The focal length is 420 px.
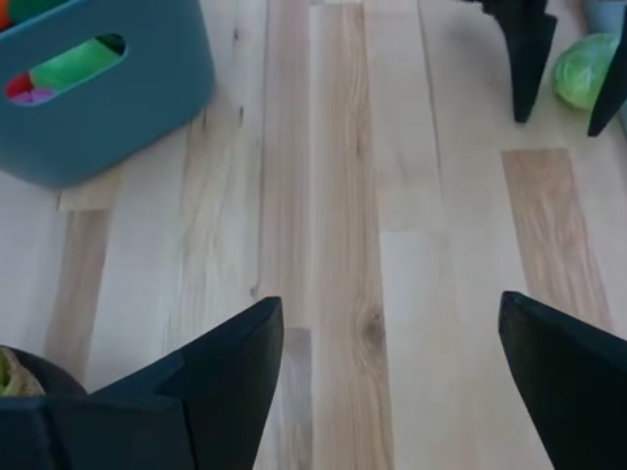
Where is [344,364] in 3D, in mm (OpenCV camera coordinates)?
(18, 75, 241)

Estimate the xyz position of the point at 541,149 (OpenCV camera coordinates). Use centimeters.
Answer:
(15.8, -6.0, 28.1)

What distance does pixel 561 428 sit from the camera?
7.6 centimetres

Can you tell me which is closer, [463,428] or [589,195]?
[463,428]

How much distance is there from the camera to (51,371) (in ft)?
0.68

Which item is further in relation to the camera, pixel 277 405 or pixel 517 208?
pixel 517 208

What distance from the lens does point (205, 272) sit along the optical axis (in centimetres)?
27.1

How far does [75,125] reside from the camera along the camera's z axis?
25.4 cm

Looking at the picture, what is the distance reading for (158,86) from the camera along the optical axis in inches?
10.52

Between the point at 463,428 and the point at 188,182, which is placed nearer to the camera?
the point at 463,428

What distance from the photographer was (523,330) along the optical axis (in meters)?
0.09

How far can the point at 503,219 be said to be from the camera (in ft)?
0.87

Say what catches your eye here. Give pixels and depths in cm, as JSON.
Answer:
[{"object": "green toy", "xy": [581, 68], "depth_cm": 26.1}]

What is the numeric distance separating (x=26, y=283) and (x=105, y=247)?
0.05 metres

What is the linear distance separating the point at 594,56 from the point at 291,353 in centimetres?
26.8

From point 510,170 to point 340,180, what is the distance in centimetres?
11.6

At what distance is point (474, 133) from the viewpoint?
0.952 feet
